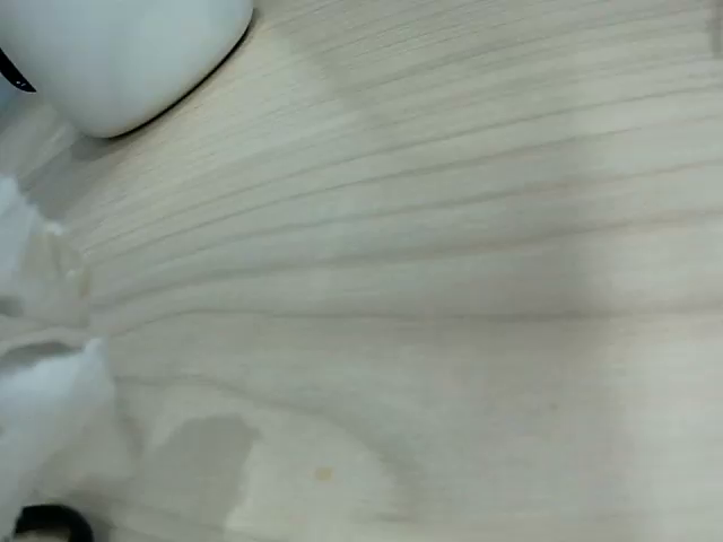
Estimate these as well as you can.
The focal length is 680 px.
sensor-to-spot at (534, 497) distance	65 mm
sensor-to-spot at (206, 367) distance	103 mm
sensor-to-spot at (109, 490) distance	95 mm
sensor-to-spot at (644, 359) distance	67 mm
sensor-to-spot at (353, 37) distance	154 mm
sensor-to-spot at (103, 267) distance	147 mm
the spot at (105, 350) camera range	122 mm
